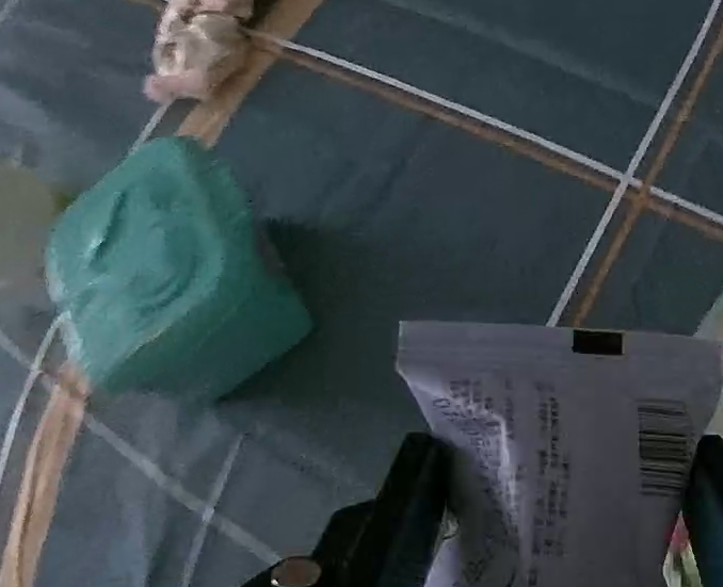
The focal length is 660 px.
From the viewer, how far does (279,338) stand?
0.886 feet

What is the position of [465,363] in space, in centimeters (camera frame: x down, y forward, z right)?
(1.2, 11.2, 1.8)

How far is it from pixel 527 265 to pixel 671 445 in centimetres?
18.0

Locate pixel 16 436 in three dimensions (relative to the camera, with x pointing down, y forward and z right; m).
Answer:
(0.075, 0.320, -0.195)

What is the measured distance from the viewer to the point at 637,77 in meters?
0.28

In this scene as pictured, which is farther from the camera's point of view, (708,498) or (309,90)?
(309,90)

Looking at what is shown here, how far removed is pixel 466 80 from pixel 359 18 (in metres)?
0.07

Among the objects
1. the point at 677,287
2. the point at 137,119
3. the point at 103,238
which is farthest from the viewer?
the point at 137,119

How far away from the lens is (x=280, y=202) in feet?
1.01

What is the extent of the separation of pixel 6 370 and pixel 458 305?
255 mm

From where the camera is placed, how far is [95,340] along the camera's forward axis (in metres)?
0.22

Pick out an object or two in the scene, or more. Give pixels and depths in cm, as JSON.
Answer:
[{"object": "purple packet", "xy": [556, 551], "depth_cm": 9.3}]

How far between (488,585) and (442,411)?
0.03 metres

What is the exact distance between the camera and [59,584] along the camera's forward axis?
0.29m

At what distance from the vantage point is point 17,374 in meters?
0.33

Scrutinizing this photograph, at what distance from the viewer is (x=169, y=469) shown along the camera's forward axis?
0.956ft

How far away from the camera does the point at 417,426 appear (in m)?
0.27

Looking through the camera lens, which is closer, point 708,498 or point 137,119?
point 708,498
